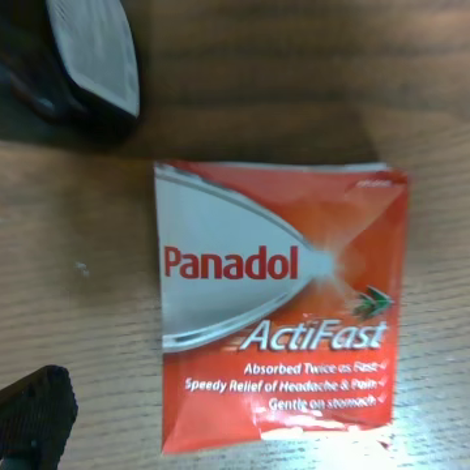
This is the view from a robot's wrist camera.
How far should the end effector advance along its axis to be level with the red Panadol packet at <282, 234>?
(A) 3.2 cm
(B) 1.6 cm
A
